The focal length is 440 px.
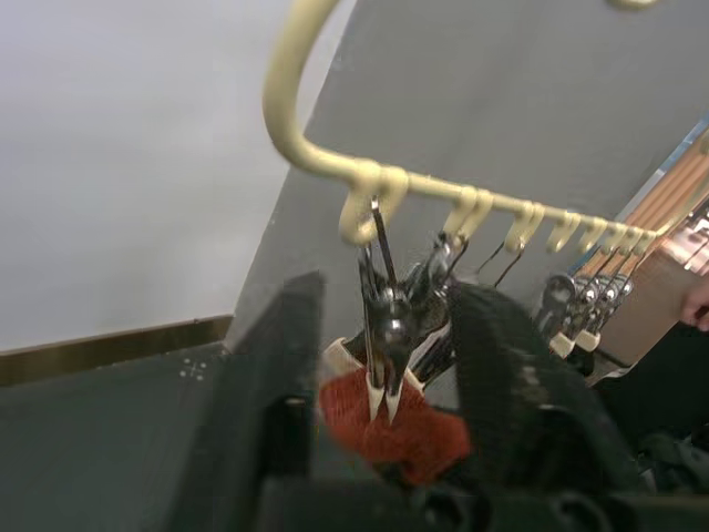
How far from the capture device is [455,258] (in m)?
0.13

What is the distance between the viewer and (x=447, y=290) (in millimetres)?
110

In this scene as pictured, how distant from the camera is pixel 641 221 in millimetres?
494

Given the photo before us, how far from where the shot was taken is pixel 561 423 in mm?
66

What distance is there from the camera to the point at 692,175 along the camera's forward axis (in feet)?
1.45

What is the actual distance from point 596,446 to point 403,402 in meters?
0.06

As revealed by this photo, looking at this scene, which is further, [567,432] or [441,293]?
[441,293]

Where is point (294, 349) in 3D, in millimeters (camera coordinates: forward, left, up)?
(74, 10, -14)

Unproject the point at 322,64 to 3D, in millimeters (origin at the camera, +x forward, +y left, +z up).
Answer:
(920, 64, 422)

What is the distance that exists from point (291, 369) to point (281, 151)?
0.06 meters

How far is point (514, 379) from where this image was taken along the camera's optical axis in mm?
71

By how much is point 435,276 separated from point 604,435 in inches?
2.55

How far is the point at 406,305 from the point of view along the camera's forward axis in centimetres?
11.4

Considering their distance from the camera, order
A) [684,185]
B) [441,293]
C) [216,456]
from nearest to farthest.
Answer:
[216,456] < [441,293] < [684,185]

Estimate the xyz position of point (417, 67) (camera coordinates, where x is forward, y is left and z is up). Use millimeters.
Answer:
(830, -122, 377)

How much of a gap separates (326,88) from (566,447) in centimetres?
98.0

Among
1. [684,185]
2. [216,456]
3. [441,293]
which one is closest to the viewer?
[216,456]

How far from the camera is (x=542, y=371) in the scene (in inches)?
2.80

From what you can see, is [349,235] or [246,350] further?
[349,235]

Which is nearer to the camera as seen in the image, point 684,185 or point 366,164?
point 366,164

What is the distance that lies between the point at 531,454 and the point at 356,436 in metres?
0.05

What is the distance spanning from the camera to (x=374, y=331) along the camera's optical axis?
0.11 metres
